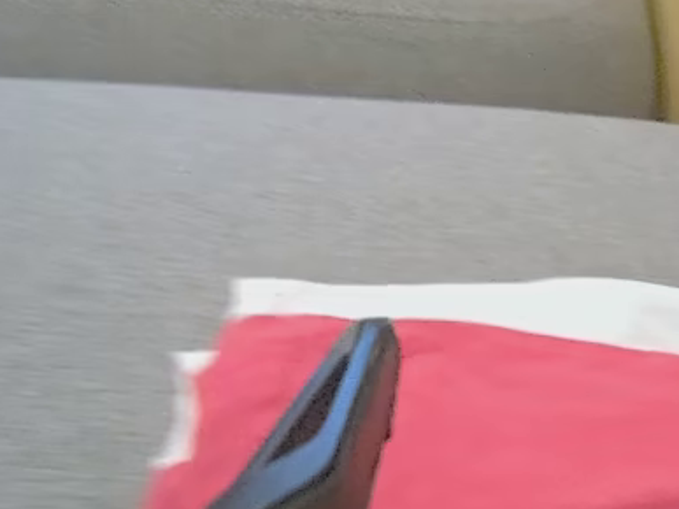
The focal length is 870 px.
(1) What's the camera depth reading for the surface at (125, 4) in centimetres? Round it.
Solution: 43
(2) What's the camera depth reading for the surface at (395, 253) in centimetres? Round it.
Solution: 26
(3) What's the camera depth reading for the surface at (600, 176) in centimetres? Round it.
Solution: 29
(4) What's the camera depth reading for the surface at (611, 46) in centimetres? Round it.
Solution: 44
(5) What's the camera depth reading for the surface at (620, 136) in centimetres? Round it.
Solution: 31
